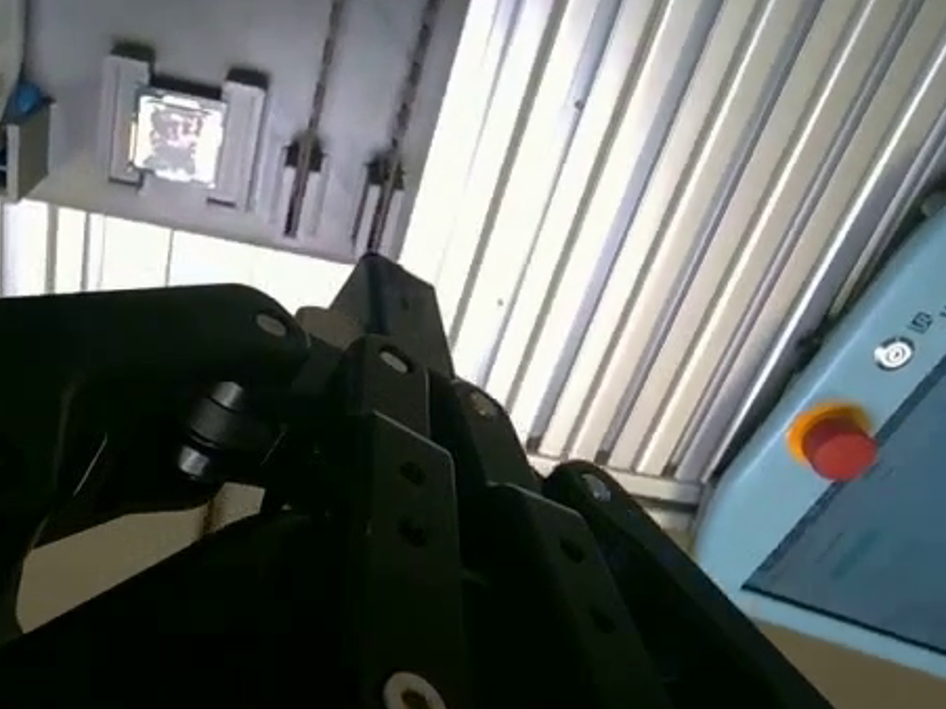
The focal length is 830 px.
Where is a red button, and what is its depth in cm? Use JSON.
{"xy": [835, 445], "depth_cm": 38.2}
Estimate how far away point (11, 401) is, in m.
0.079
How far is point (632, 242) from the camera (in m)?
0.385
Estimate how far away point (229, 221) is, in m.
0.370
